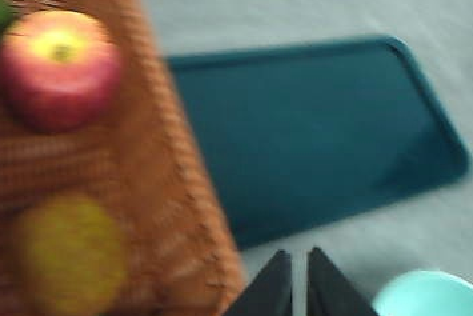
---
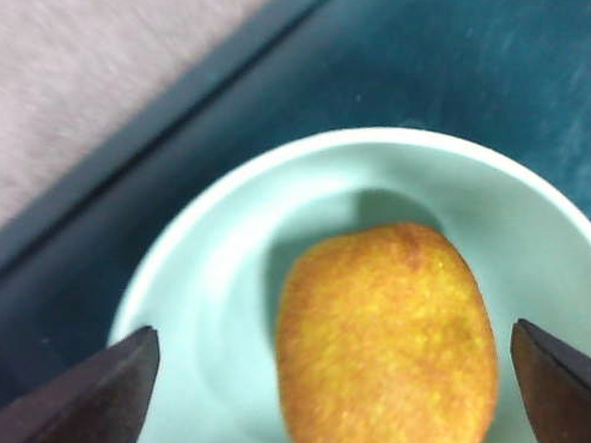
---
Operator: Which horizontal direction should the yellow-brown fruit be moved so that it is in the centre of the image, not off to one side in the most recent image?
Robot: Left
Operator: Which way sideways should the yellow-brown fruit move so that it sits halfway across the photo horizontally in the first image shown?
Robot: Right
